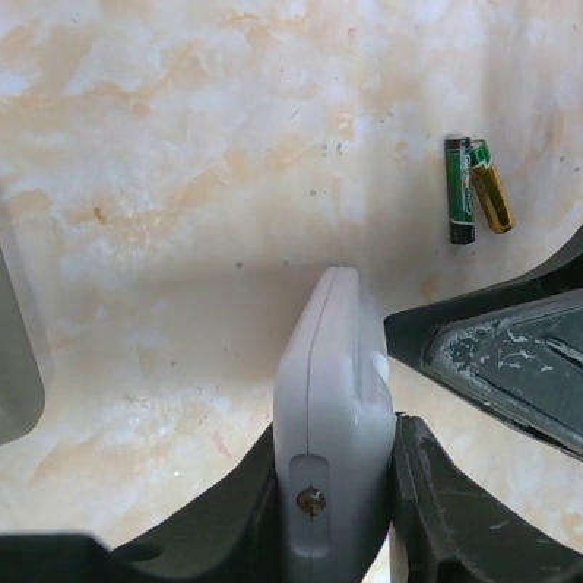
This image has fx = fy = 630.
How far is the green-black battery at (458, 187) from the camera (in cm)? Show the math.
Physical span ≈ 4.3 cm
Edges: (456, 137), (462, 244)
Apparent span = √((462 - 456)² + (244 - 137)²) = 107 px
Distance = focal length × physical span / apparent span = 630 × 4.3 / 107 = 25.3 cm
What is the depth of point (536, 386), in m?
0.189
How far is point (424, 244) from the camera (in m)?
0.260
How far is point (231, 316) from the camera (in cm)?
20.6
